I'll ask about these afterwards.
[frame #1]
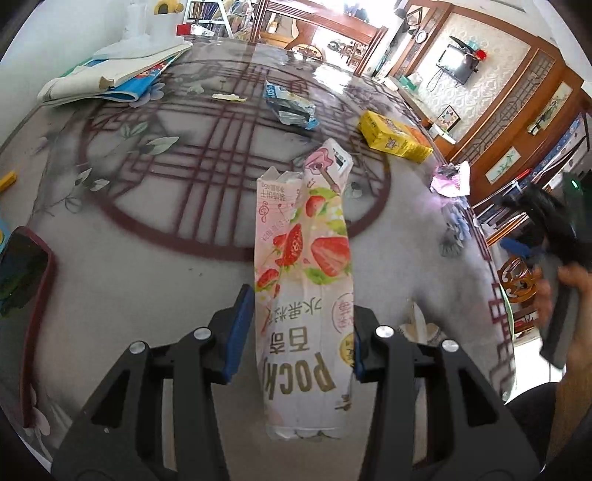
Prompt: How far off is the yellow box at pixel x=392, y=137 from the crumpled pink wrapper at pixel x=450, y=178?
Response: 0.106 m

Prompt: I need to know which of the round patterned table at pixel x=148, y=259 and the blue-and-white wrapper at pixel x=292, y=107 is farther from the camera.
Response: the blue-and-white wrapper

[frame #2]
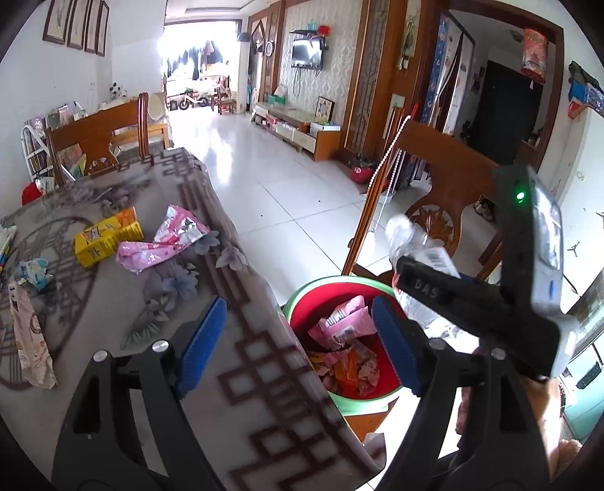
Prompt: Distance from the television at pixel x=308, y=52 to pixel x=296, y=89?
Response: 0.657 m

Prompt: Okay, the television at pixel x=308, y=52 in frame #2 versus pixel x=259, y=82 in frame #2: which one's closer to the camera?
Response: the television at pixel x=308, y=52 in frame #2

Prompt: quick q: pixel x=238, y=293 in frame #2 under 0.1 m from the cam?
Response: no

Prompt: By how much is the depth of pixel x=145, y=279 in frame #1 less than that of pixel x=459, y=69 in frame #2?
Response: 1.542 m

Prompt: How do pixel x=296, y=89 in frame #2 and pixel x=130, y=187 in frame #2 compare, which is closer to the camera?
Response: pixel x=130, y=187 in frame #2

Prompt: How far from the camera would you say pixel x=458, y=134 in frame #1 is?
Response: 2.079 m

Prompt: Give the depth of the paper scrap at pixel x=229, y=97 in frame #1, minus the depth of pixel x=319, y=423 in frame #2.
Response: 0.102 m

